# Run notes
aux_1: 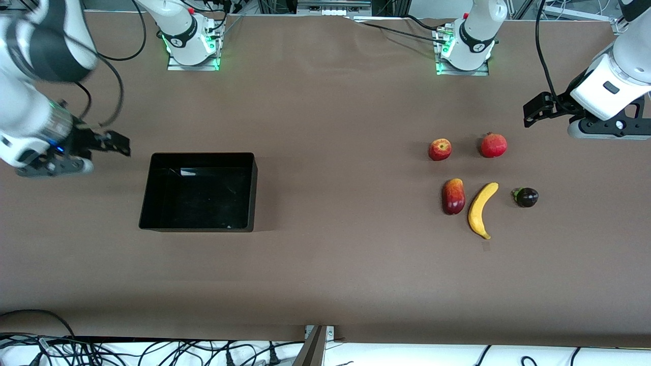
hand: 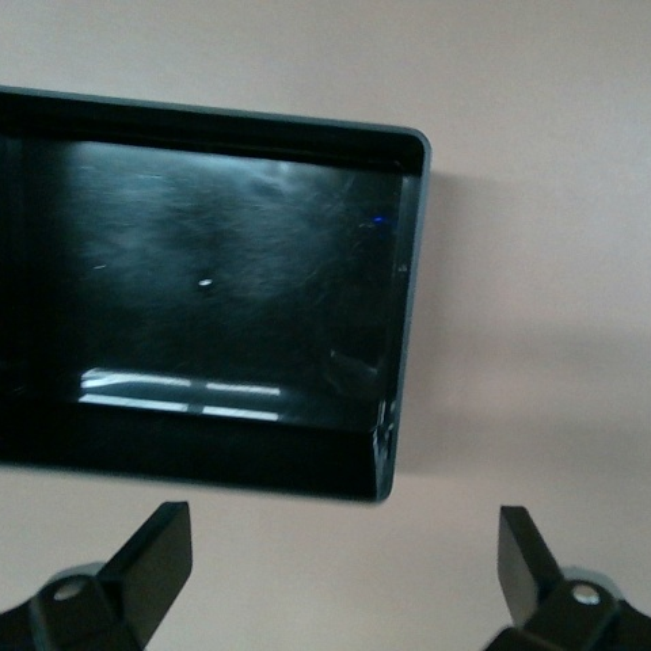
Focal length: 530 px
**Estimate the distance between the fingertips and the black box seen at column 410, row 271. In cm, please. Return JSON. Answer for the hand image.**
{"estimate_cm": 19.8}

